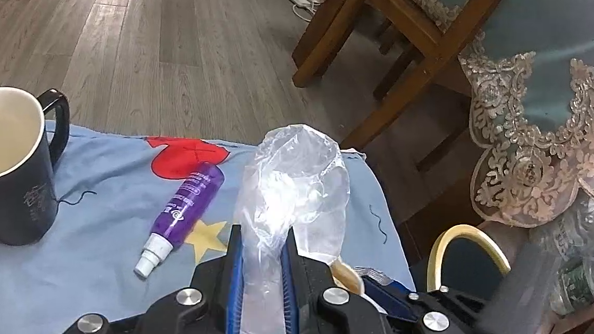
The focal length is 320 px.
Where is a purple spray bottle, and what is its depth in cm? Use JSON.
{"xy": [178, 217], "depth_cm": 27.4}
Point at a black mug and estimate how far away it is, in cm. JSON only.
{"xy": [2, 160], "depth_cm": 20.0}
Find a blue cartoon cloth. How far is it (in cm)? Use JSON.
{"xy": [5, 301], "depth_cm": 17.7}
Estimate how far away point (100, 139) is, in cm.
29.5
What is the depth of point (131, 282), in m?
0.244
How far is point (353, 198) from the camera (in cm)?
40.5
